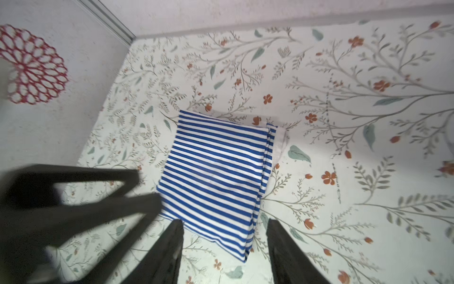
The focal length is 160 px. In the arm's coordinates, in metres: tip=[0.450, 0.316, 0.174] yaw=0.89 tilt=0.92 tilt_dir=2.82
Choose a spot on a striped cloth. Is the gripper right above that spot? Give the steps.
Striped cloth: pixel (218, 167)
Spot straight below the gripper: (270, 214)
Offset right in the image: about -0.071 m
Offset up in the image: about 0.065 m
Image right, in the arm's axes = (cos(yaw), sin(yaw)) = (cos(0.89), sin(0.89)) = (0.629, 0.777)
Image up, in the arm's axes = (-sin(yaw), cos(yaw)) = (-0.777, 0.629)
Move = offset right * image right + offset up * image up = -0.071 * (0.629, 0.777) + 0.065 * (-0.777, 0.629) = (-0.095, -0.014) m
Target = tip + move = (0.450, 0.316) + (-0.095, -0.014) = (0.355, 0.302) m
Length of the move = sqrt((-0.095)^2 + (-0.014)^2) = 0.096 m
Lined up (within 0.02 m)? 0.096 >= 0.02, so no
